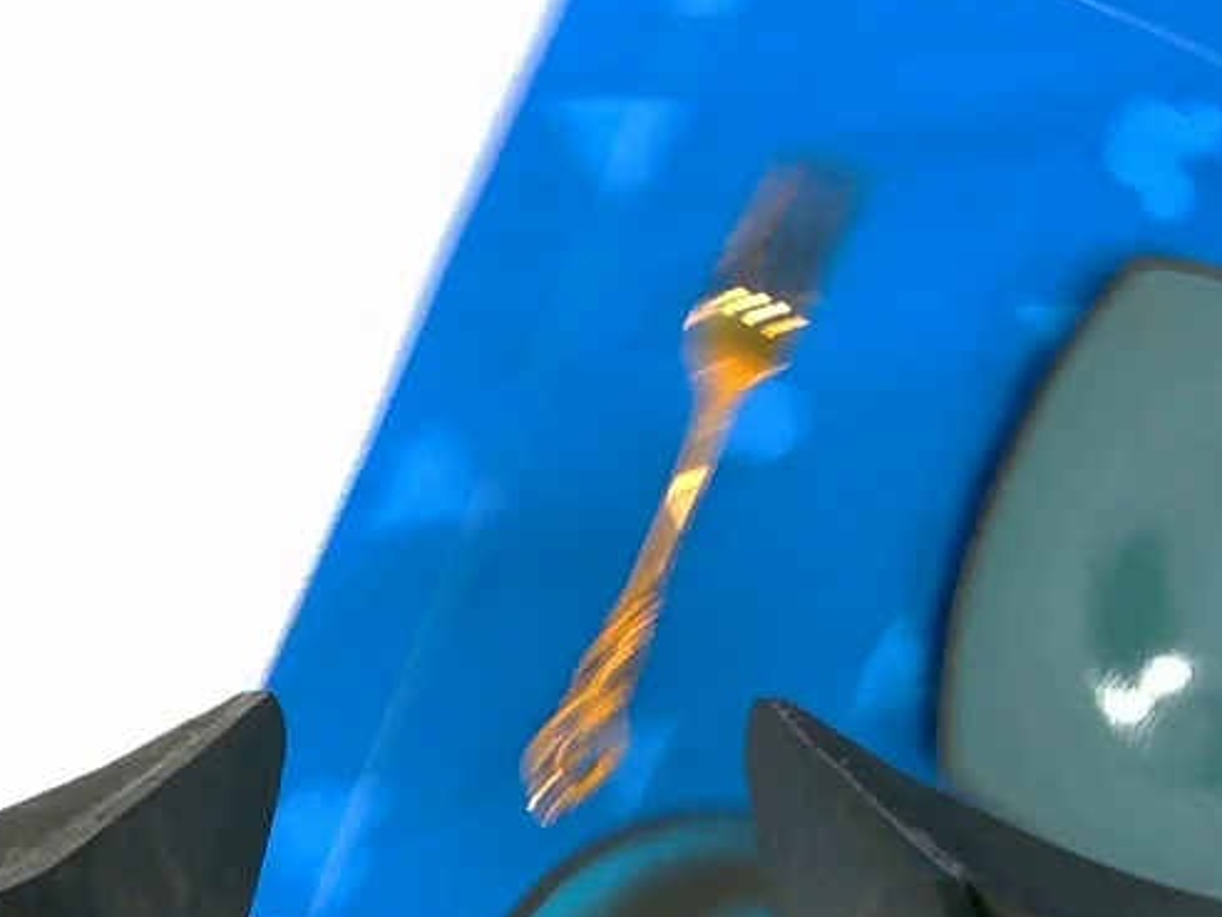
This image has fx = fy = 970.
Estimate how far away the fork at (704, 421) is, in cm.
29.5
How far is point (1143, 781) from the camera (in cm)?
30.5
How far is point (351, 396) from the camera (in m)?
0.289
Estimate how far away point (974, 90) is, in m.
0.293
